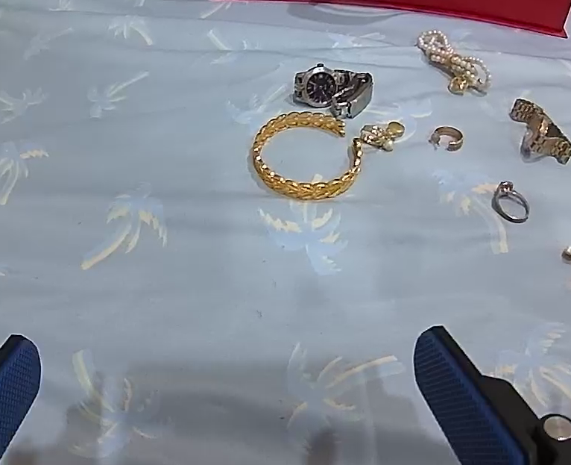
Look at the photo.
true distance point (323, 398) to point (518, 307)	94mm
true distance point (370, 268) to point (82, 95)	227mm
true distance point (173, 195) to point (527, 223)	180mm
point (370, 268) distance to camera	198mm
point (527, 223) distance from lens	209mm
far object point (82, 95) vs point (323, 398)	Point (82, 95)
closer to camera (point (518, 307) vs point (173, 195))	Point (518, 307)
